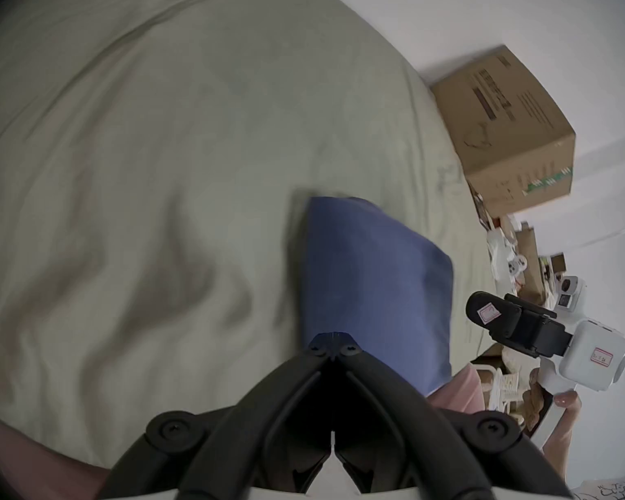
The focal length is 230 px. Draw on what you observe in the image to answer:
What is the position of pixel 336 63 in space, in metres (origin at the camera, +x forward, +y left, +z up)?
(0.315, -0.034, 0.324)

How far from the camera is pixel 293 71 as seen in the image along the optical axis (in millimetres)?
238

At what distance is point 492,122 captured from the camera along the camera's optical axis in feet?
2.06

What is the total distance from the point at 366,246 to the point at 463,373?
0.40 metres

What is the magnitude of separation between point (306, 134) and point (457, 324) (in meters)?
0.40

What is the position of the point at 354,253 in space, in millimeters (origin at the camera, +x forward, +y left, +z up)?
(178, -33, -3)

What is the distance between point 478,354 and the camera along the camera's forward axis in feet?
1.40

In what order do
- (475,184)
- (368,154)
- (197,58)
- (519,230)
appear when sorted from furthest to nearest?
(519,230) → (475,184) → (368,154) → (197,58)

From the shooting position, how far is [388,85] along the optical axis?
445mm

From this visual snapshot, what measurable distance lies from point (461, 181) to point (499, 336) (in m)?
0.63

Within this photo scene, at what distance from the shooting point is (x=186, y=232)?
0.446ft

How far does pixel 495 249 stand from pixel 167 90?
0.98m

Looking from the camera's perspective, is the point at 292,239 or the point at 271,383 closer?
the point at 271,383

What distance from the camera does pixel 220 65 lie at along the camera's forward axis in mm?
174

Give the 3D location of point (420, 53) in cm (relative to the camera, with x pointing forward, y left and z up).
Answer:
(72.5, -47.7, 90.6)

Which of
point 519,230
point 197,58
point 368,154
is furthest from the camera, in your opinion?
point 519,230

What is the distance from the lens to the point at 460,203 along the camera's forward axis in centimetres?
54.7

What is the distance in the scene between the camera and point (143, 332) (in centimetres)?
10.6

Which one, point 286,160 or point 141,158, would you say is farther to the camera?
point 286,160

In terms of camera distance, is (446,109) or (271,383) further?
(446,109)

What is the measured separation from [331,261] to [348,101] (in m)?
0.26

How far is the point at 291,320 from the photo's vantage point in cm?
16.8

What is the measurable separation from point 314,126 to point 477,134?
84.6 centimetres
